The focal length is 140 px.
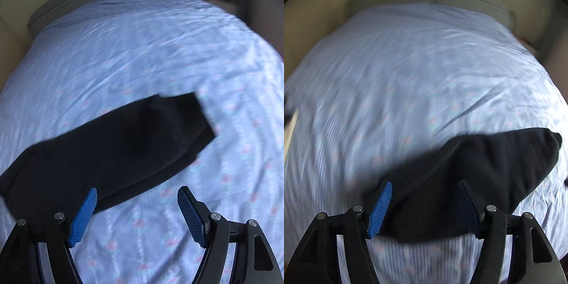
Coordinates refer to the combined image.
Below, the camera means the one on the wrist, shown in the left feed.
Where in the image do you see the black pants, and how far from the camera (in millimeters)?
(112, 147), 247 millimeters

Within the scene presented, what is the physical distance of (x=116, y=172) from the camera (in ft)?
0.745

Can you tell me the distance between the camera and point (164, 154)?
0.224 metres

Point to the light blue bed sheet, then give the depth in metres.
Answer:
[157,60], 0.317 metres

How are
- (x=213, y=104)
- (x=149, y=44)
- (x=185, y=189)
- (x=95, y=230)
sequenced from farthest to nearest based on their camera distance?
1. (x=149, y=44)
2. (x=213, y=104)
3. (x=95, y=230)
4. (x=185, y=189)

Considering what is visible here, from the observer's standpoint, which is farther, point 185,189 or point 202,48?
point 202,48

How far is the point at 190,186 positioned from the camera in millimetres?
210

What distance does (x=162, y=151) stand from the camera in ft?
0.740

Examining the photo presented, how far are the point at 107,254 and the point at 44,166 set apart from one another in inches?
8.91

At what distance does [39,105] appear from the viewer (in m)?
0.360

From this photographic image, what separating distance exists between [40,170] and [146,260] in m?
0.283

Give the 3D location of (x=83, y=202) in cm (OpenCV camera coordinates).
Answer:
(-4.0, 4.1, 8.4)

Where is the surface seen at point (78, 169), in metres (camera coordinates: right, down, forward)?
(-0.120, 0.051, 0.242)

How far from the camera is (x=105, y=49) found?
0.383 metres

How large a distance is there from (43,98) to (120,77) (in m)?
0.275

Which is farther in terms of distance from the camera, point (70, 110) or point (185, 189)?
point (70, 110)

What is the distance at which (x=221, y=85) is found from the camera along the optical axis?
25.9 cm

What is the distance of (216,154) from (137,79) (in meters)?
0.232

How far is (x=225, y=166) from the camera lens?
0.681ft
